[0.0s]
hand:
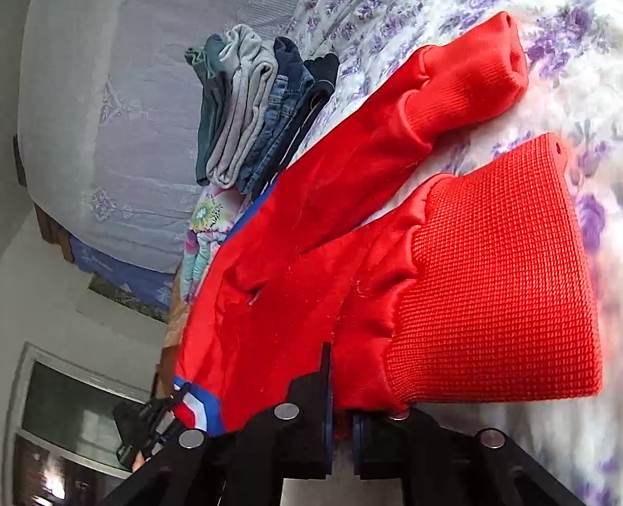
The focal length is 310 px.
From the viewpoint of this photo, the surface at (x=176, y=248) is 50.4 in away.
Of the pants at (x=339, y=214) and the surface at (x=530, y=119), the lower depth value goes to the surface at (x=530, y=119).
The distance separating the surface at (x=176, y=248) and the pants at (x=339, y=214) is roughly 50.1 in.
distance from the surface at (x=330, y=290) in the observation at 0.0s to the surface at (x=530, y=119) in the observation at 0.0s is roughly 4.8 in
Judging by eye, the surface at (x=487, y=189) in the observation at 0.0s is 2.8 in from the camera.
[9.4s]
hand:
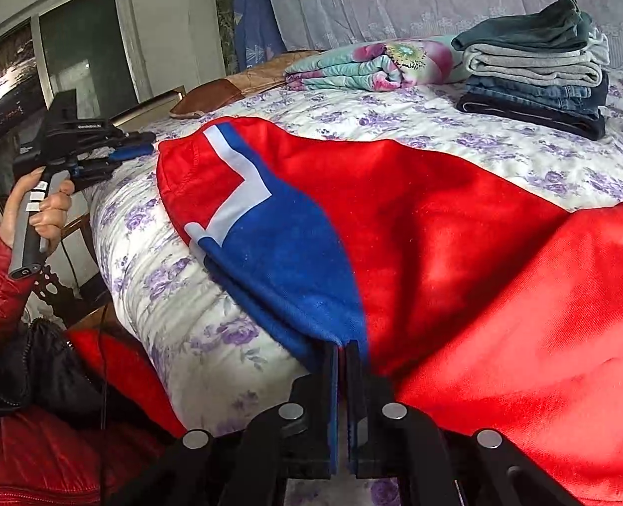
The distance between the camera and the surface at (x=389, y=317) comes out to 5.0 in.
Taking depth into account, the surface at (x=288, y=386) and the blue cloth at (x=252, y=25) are 71.4 in apart.
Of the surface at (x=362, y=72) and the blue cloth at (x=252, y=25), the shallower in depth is the surface at (x=362, y=72).
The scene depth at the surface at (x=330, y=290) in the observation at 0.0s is 6.2 in.
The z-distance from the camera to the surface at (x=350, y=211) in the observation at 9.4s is 7.8 in.
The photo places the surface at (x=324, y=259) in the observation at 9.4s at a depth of 6.5 in.
